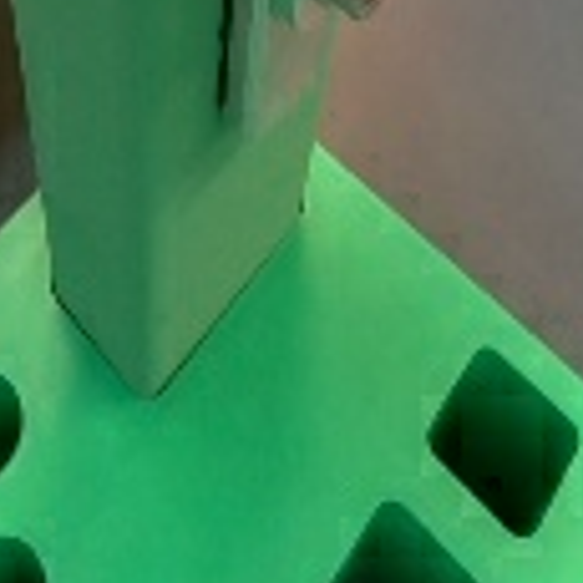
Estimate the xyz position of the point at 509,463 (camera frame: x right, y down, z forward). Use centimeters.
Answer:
(5.5, 3.2, 21.7)

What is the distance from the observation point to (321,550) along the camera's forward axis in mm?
177

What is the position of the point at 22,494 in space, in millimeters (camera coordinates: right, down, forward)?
(-59, 34, 173)

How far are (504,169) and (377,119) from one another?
0.044m

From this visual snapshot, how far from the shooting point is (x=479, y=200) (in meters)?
0.279

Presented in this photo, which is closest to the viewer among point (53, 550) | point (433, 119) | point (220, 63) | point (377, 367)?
point (220, 63)

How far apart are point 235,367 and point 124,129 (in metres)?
0.071

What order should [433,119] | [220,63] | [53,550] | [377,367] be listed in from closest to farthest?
1. [220,63]
2. [53,550]
3. [377,367]
4. [433,119]

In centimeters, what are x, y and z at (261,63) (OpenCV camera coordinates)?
(-0.5, -2.9, 13.6)

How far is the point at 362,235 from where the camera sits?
0.210 m

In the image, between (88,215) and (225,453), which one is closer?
(88,215)

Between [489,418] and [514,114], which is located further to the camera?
[514,114]

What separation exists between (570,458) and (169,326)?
0.310 feet

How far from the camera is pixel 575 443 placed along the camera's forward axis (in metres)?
0.195

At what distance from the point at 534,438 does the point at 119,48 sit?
0.437 feet

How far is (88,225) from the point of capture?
158 millimetres

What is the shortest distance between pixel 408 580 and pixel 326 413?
3.7 cm

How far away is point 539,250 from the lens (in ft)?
0.899

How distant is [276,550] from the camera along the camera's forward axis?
0.175 metres

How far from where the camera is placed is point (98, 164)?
0.142 m

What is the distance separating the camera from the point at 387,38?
30.4cm

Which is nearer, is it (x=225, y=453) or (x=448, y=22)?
(x=225, y=453)
